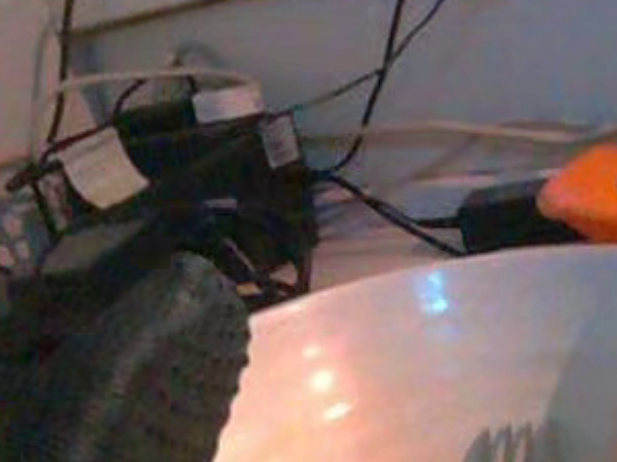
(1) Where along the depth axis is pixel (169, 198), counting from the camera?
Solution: 56.1 cm.
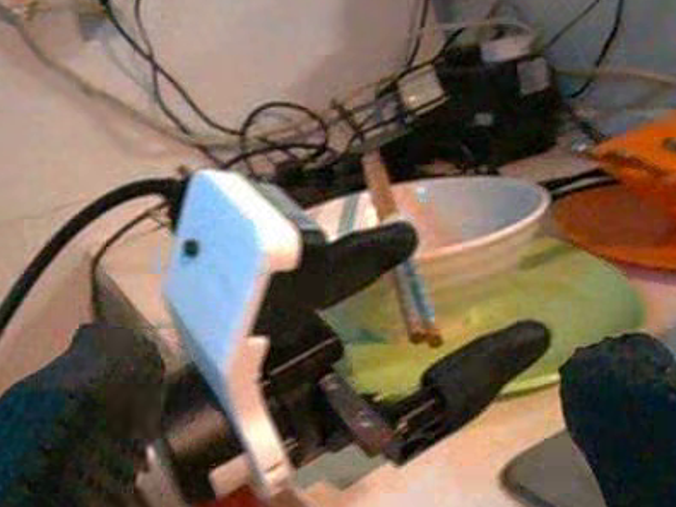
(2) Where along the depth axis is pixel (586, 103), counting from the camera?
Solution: 76.2 cm.
